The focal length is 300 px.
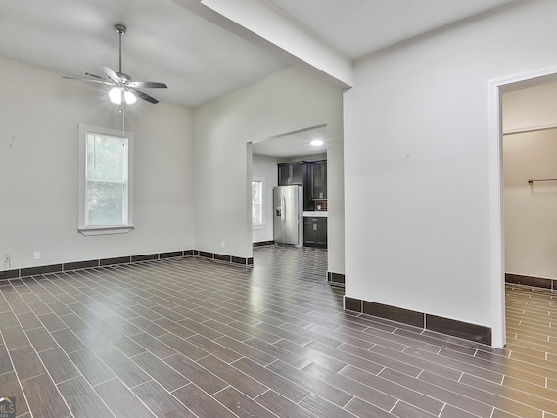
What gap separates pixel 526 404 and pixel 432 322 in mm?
976

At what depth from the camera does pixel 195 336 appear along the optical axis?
2.50 metres

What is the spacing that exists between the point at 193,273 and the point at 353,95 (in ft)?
11.5

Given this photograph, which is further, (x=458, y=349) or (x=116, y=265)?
(x=116, y=265)

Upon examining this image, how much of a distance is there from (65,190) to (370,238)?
4684mm

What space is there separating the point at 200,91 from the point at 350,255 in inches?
163

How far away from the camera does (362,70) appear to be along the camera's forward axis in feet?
10.1

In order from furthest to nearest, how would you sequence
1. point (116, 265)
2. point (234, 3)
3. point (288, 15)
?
1. point (116, 265)
2. point (288, 15)
3. point (234, 3)

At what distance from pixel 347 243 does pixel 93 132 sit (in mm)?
4599

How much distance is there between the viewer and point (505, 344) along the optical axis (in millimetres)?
2411

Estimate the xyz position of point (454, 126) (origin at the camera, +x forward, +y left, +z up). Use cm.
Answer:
(255, -146, 68)

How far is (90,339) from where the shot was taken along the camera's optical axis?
2.39 metres

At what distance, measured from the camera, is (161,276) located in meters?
4.54

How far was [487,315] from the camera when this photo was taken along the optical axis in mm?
2409

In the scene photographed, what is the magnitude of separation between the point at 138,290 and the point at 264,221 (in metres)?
5.27

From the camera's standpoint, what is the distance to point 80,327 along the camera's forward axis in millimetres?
2607

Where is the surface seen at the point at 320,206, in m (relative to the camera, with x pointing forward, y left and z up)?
(9.04, -1.24, 0.09)

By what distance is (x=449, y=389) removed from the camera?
182cm

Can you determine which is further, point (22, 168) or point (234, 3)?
point (22, 168)

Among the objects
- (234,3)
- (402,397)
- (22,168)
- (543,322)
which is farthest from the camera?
(22,168)

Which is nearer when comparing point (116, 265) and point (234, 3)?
point (234, 3)

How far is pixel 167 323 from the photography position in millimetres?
2753

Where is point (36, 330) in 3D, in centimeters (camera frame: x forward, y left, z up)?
(252, 211, -106)
